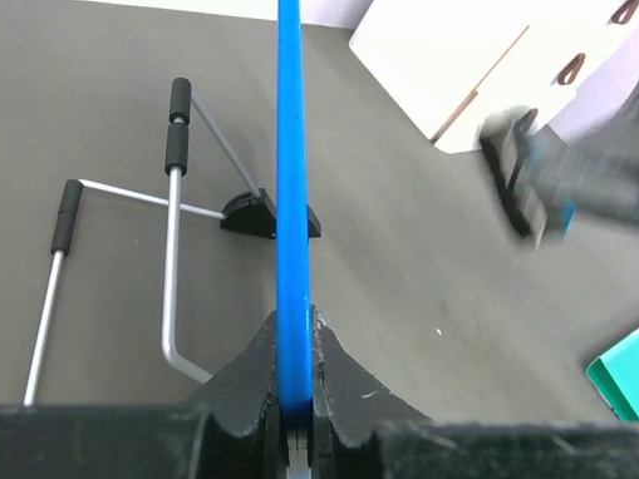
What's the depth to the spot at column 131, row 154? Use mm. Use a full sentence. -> Measured from the camera, the spot at column 131, row 154 is 356 millimetres away.
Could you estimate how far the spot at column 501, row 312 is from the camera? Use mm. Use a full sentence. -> In this image, the depth of the spot at column 501, row 312 is roughly 456 millimetres.
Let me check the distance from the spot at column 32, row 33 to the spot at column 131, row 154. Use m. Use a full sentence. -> The distance from the spot at column 32, row 33 to the spot at column 131, row 154 is 0.138 metres.
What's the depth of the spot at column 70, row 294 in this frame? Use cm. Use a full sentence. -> The spot at column 70, row 294 lies at roughly 27.2 centimetres from the camera.
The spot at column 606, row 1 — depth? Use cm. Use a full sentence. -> In this image, the depth of the spot at column 606, row 1 is roughly 50.2 centimetres.
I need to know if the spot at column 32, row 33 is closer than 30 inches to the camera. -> yes
